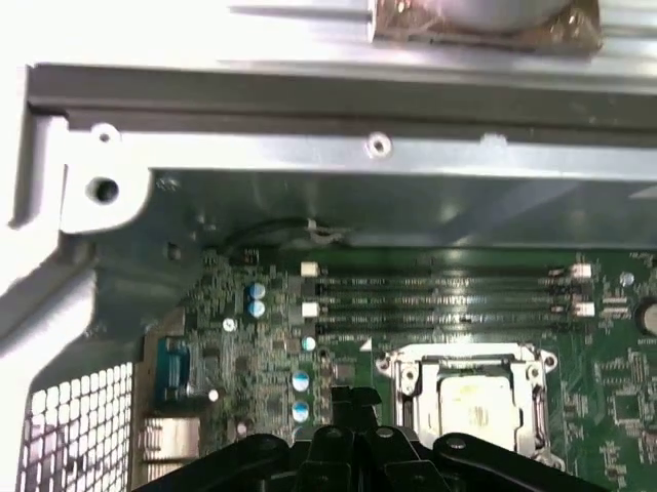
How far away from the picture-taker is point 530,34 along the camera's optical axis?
27.1 centimetres

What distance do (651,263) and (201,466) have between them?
269 mm

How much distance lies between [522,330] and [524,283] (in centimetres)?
2.6

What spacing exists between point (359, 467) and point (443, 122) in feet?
0.307

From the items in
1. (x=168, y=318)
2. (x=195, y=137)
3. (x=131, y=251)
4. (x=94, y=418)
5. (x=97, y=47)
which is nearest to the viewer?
(x=195, y=137)

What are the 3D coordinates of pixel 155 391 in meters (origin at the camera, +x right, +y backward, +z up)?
(-0.082, -0.194, -0.068)

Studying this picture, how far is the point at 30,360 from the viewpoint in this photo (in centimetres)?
8.0

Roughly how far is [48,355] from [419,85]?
0.296 feet

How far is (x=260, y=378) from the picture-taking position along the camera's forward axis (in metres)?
0.212

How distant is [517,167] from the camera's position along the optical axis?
7.9 centimetres

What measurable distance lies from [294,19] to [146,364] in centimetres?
23.2

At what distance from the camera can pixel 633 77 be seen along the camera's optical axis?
0.282m

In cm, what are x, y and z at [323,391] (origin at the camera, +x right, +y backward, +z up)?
(-0.1, -21.3, -7.4)

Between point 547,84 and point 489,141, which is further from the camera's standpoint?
point 547,84

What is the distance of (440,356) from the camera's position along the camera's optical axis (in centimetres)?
22.0

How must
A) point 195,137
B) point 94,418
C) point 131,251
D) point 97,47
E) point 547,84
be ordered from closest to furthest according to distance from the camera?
point 195,137 < point 131,251 < point 94,418 < point 97,47 < point 547,84

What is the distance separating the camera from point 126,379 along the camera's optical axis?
6.57 inches

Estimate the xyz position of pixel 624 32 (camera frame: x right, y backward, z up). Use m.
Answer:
(0.211, -0.286, 0.155)

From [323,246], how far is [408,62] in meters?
0.148

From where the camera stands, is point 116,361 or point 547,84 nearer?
point 116,361

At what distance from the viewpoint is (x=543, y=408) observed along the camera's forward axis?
21.6 centimetres

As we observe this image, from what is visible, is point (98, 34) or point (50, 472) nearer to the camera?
point (50, 472)

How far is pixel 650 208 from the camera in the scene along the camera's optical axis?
0.148 m
